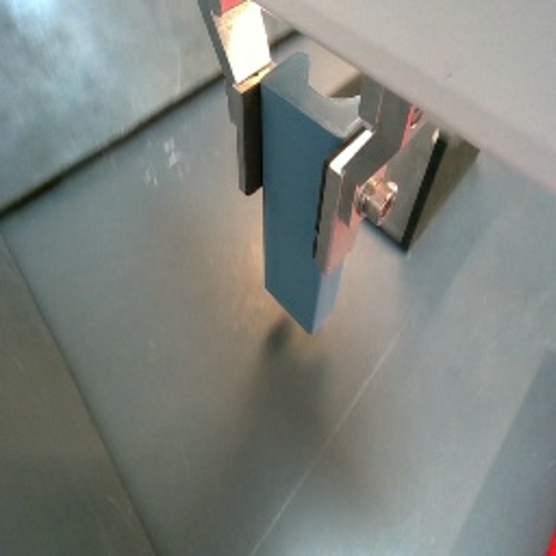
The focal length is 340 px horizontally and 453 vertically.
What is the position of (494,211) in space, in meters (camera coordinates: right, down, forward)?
(0.179, -0.041, 0.271)

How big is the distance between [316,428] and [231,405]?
4.9 cm

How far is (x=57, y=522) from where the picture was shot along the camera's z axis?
13.6 cm

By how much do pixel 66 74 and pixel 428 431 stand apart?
0.32 m

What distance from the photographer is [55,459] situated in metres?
0.15

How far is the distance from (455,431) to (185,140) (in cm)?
26.6

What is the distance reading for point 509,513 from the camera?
171mm

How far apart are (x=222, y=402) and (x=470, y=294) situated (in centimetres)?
17.5

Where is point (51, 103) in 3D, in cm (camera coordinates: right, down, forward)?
(-17.3, -10.5, 26.5)

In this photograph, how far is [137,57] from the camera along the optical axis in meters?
0.30

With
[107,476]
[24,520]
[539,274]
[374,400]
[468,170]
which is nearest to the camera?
[24,520]

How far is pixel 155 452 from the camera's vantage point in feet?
0.59

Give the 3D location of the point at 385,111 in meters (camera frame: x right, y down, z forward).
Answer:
(0.032, -0.036, 0.096)

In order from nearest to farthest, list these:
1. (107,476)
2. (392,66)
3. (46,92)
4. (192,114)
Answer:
(392,66) < (107,476) < (46,92) < (192,114)

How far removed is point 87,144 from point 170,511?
8.92 inches

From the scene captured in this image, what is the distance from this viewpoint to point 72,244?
24.6 cm

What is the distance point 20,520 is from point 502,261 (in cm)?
30.0

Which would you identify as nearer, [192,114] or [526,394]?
[526,394]

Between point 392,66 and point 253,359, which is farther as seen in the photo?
point 253,359

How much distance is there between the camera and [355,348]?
0.21 meters

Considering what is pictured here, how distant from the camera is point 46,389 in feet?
0.57

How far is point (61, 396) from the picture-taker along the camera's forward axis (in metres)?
0.18

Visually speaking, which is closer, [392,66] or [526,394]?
[392,66]
